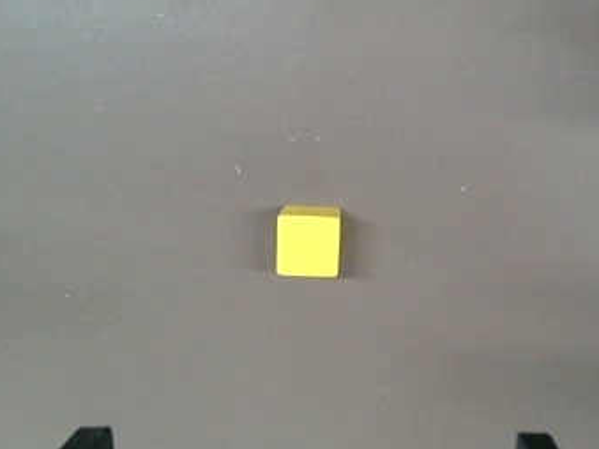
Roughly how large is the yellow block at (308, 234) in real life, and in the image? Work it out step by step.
Actual size ~ 5.5 cm
Edges: (307, 277), (310, 208)
Size in pixels = sqrt((310 - 307)**2 + (277 - 208)**2) = 69 px
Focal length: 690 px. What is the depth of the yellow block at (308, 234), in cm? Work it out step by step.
Distance from the camera = focal length * actual size / size in pixels = 690 * 5.5 / 69 = 55.0 cm
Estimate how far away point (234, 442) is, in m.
0.630
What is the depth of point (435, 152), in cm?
58.2
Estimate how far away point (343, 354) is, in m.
0.613
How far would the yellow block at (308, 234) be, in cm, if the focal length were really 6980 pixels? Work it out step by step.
Distance from the camera = focal length * actual size / size in pixels = 6980 * 5.5 / 69 = 556.4 cm
